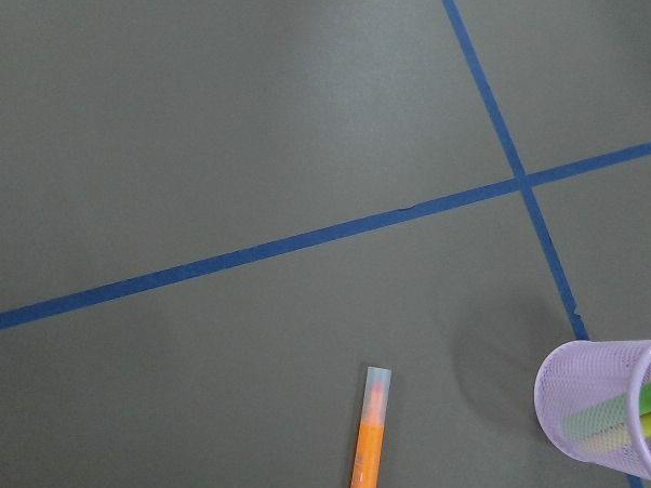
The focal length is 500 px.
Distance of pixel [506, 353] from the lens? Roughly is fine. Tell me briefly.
Looking through the camera, pixel [506, 353] is about 14 inches away.
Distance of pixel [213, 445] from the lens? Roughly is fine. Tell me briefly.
Looking through the camera, pixel [213, 445] is about 12 inches away.
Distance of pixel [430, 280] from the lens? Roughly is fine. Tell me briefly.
Looking through the camera, pixel [430, 280] is about 14 inches away.
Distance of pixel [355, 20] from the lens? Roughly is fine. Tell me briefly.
Looking through the camera, pixel [355, 20] is about 15 inches away.
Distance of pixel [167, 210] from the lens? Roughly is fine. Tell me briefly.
Looking through the camera, pixel [167, 210] is about 13 inches away.
